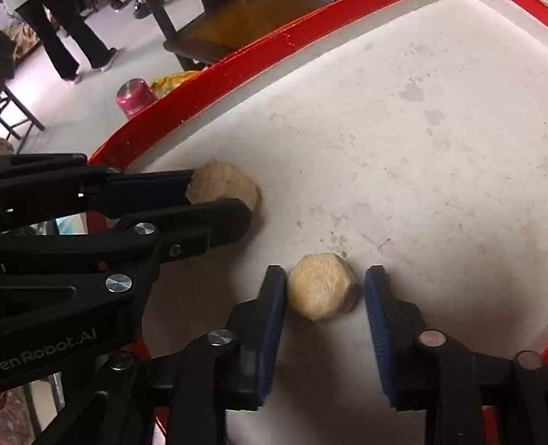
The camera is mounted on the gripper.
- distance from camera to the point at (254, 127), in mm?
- Its depth is about 169 mm.
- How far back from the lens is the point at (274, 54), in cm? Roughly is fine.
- 16 cm or so.
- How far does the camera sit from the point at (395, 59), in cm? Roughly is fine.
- Around 16 cm.
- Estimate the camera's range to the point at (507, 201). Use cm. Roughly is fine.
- Maybe 12 cm.
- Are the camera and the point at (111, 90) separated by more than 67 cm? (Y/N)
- Y
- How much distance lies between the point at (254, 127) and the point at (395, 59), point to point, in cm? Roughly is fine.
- About 9 cm apart.
